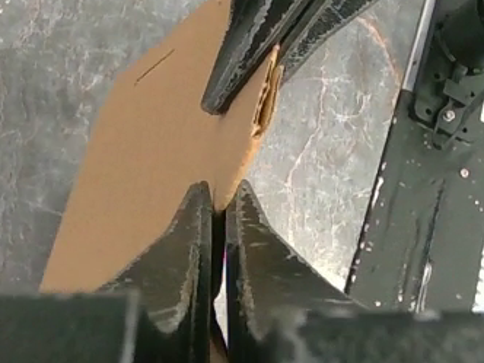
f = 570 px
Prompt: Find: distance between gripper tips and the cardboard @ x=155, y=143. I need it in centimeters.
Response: 9.2 centimeters

